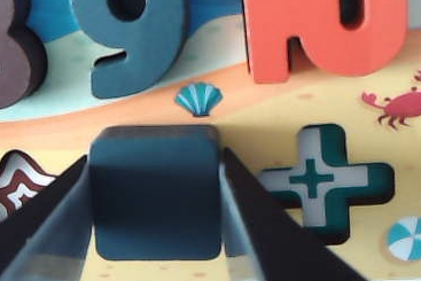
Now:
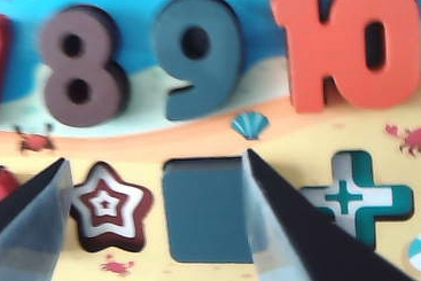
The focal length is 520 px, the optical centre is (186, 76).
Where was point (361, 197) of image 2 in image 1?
[332, 178]
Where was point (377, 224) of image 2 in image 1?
[351, 208]
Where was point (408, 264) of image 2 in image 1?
[387, 252]
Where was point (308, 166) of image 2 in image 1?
[268, 146]
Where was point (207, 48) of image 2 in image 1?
[141, 6]
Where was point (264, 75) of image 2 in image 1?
[214, 37]
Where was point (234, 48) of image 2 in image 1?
[177, 5]
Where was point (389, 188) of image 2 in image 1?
[365, 167]
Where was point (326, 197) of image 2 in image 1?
[290, 180]
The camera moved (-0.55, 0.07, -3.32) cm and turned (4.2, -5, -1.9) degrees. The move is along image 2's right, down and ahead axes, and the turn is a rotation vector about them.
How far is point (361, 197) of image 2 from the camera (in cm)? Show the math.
Match in image 1: (332, 178)
Lens distortion: small
With the camera's turn undone = (332, 178) rotated by (-4.2, 5, 1.9) degrees = (381, 228)
Shift in y = 228 − 197 = 31 px
Pixels from centre = 228 − 76 = 152 px
Depth = (focal length × move down − pixels from centre × move ahead) ÷ shift = (520 × 0.07 − 152 × (-3.32)) ÷ 31 = (36.4 − (-504.64)) ÷ 31 = 541.04 ÷ 31 = 17.5 cm
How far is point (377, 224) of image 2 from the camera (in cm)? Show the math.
Match in image 1: (351, 208)
Lens distortion: small
With the camera's turn undone = (351, 208) rotated by (-4.2, 5, 1.9) degrees = (401, 261)
Shift in y = 261 − 224 = 37 px
Pixels from centre = 261 − 76 = 185 px
Depth = (focal length × move down − pixels from centre × move ahead) ÷ shift = (520 × 0.07 − 185 × (-3.32)) ÷ 37 = (36.4 − (-614.2)) ÷ 37 = 650.6 ÷ 37 = 17.6 cm
